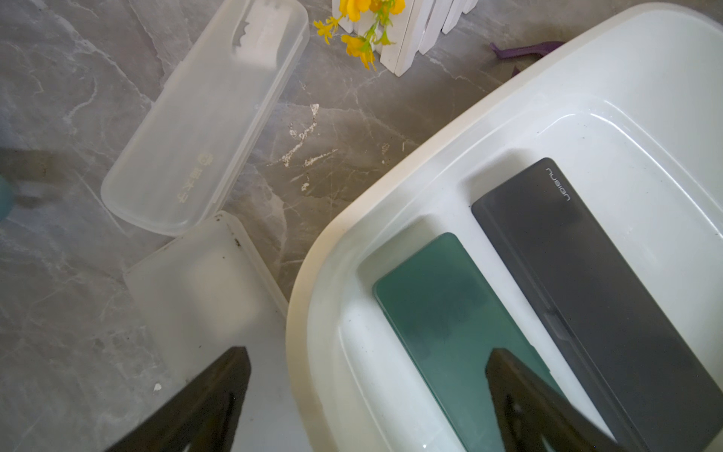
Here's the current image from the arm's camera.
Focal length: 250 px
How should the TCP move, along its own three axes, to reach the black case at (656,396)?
19.3 cm right, 8.5 cm down and 3.6 cm forward.
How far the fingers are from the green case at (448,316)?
~9.2 cm.
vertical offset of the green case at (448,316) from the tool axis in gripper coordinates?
4.1 cm down.
